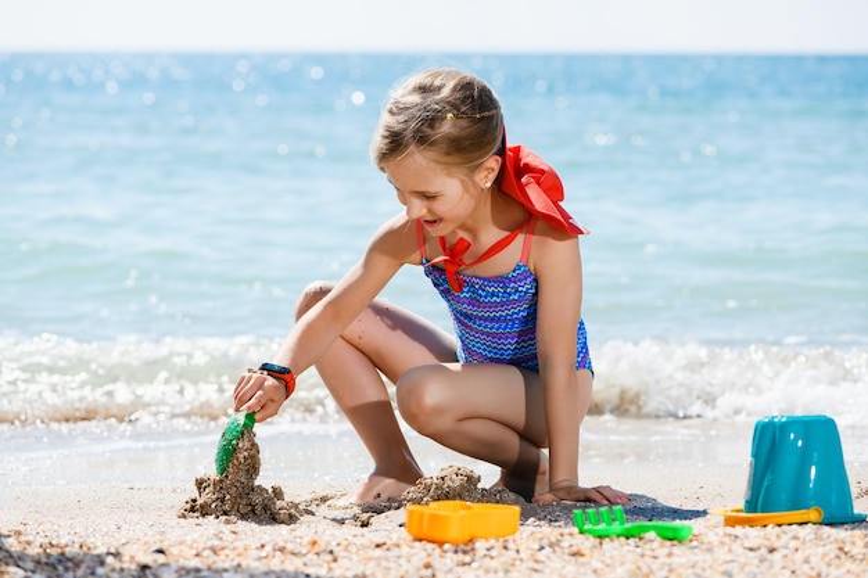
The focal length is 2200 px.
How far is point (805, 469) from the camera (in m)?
5.26
